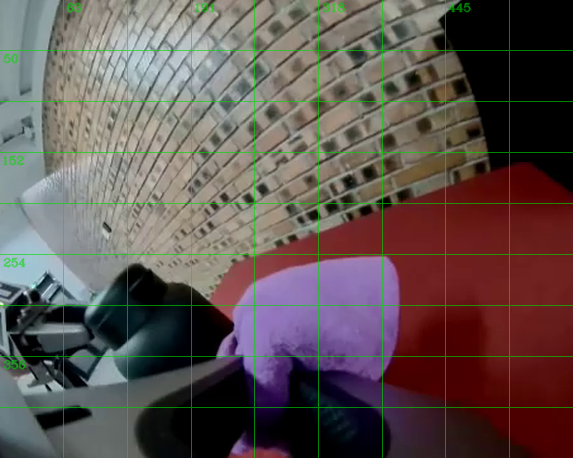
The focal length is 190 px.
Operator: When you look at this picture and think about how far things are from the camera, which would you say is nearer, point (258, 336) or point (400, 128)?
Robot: point (258, 336)
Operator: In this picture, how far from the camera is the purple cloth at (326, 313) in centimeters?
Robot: 9.0
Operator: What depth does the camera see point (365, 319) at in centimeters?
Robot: 9.0
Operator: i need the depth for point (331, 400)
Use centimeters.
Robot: 5.3
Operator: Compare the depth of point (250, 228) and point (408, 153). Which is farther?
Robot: point (250, 228)
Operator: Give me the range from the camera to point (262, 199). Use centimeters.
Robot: 73.9
